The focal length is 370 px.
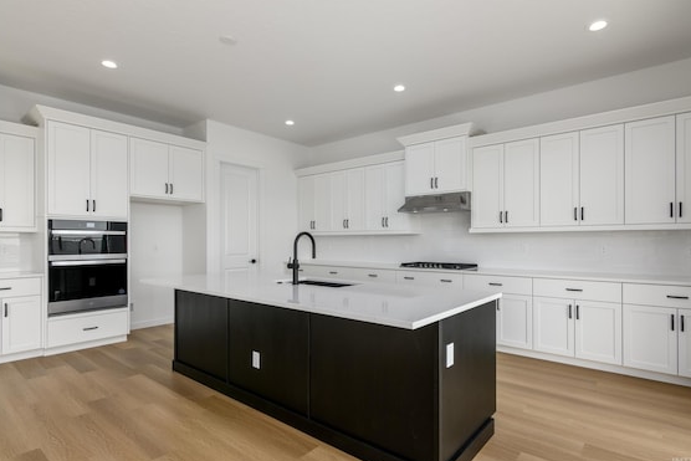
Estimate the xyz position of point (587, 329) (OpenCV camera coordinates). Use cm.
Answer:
(224, 92, 329)

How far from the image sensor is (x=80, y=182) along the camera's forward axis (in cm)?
421

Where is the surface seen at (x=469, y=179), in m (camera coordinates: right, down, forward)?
(1.45, -0.59, 4.25)

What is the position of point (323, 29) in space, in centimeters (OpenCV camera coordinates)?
(-16, -157, 293)

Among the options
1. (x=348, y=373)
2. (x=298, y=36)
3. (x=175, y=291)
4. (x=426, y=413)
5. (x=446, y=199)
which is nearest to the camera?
(x=426, y=413)

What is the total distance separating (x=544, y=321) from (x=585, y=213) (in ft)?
3.74

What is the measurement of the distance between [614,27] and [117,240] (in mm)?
5296

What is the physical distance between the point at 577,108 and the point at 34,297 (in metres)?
5.99

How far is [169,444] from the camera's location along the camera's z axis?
224 cm

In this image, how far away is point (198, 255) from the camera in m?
5.30

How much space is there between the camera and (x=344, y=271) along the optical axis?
5.33 m

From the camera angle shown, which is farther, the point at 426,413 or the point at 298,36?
the point at 298,36

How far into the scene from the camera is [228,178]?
18.5 ft

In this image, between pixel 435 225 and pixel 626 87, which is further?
pixel 435 225

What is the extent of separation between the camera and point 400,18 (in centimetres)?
275

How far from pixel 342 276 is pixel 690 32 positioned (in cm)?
438

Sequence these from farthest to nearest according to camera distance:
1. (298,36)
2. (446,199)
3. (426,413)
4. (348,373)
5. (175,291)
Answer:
(446,199) > (175,291) > (298,36) > (348,373) > (426,413)

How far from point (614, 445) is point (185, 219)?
546 cm

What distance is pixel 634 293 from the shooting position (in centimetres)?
305

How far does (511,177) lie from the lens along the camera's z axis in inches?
157

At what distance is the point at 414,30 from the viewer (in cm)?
290

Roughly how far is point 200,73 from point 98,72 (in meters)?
0.97

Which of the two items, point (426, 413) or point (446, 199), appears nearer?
point (426, 413)
